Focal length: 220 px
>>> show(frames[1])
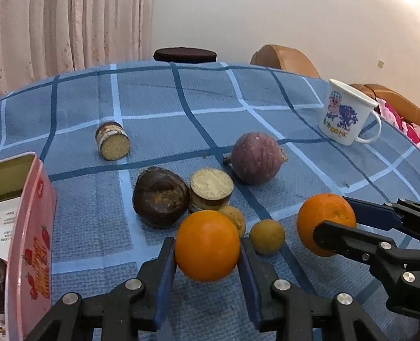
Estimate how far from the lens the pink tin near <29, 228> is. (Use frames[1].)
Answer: Estimated at 98 millimeters.
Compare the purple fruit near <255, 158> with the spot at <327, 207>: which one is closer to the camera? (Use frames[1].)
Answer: The spot at <327, 207> is nearer the lens.
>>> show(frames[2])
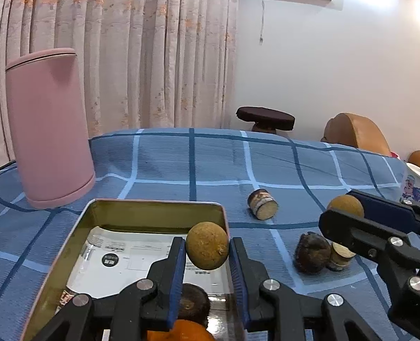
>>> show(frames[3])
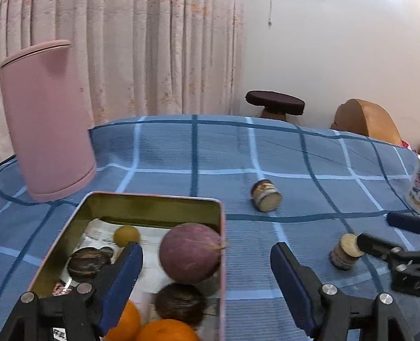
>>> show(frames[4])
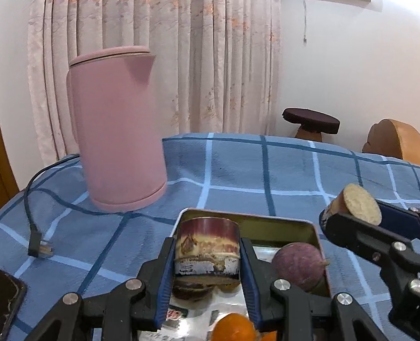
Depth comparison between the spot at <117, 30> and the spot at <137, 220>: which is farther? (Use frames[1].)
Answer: Looks like the spot at <117, 30>.
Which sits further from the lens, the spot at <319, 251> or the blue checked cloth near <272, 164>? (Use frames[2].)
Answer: The blue checked cloth near <272, 164>, I'd say.
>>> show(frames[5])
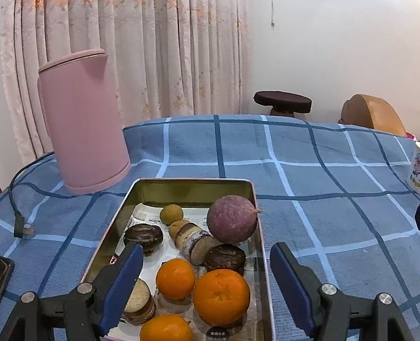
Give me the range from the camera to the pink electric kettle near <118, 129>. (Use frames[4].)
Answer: Roughly 251 millimeters.
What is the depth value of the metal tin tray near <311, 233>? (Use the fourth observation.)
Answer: 207 millimeters, roughly.
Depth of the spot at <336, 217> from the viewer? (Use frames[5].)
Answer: Maybe 260 millimeters.
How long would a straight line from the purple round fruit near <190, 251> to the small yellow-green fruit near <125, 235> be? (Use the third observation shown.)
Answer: About 86 millimeters.
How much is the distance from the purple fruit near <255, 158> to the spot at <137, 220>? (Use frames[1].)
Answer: I'd say 111 millimeters.
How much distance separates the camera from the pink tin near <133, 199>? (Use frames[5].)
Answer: I'd estimate 254 millimeters.
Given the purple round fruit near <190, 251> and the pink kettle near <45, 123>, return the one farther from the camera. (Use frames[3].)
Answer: Looks like the pink kettle.
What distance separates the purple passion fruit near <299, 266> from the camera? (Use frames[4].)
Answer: Roughly 149 millimeters.
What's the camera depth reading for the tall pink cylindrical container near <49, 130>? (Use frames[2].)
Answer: I'd estimate 226 millimeters.
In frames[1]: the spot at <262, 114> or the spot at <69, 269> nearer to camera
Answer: The spot at <69, 269>, by the look of it.
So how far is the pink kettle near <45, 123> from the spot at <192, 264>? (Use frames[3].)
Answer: They're about 257 millimeters apart.
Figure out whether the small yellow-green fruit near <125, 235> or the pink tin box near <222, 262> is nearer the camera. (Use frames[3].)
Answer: Pretty sure it's the pink tin box.
